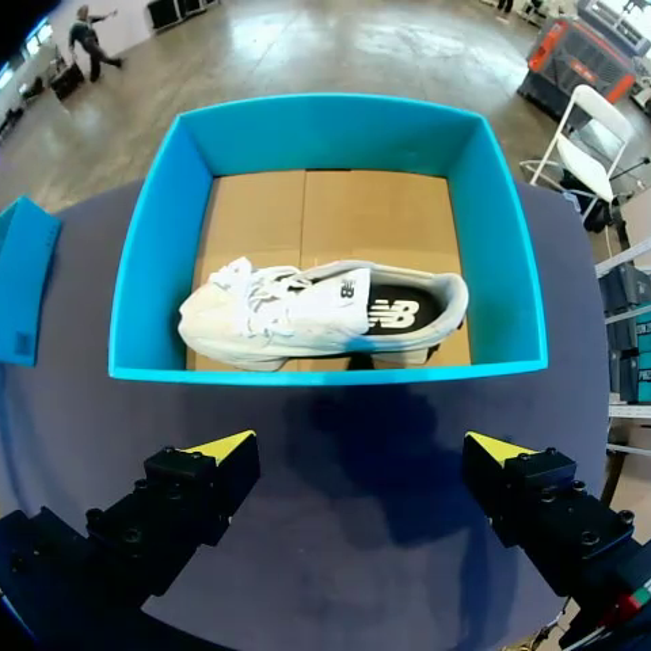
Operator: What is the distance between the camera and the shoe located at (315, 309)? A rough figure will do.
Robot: 22 cm
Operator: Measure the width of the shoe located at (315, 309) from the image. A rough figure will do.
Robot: 8 cm
